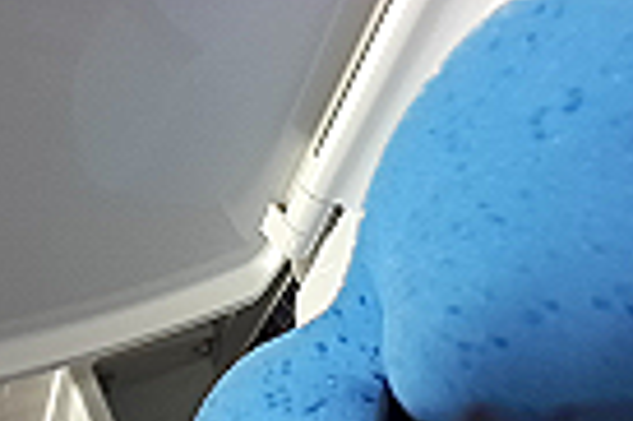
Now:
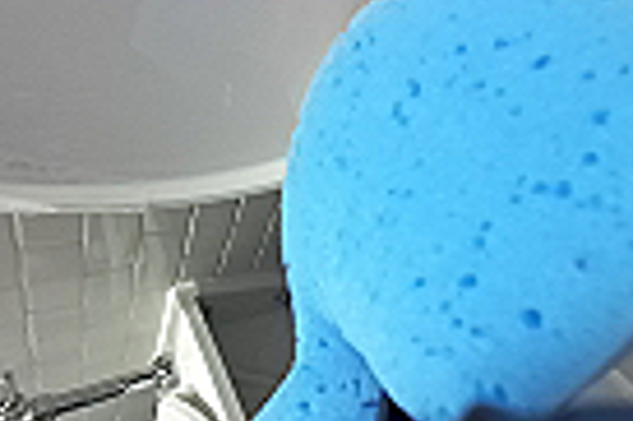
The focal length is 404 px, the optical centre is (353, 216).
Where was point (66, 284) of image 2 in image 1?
out of view
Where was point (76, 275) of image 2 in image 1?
out of view
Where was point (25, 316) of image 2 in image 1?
out of view
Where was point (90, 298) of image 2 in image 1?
out of view
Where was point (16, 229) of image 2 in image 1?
out of view
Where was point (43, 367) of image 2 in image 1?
out of view
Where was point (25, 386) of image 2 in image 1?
out of view
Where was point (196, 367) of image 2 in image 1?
out of view
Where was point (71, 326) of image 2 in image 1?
out of view
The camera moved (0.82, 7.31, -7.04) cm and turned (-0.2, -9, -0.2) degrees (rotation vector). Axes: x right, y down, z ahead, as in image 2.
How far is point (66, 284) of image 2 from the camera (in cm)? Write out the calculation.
Match in image 1: out of view, so can't triangulate
Depth ≈ 67.1 cm
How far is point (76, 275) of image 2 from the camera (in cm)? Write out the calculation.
Match in image 1: out of view, so can't triangulate
Depth ≈ 66.9 cm
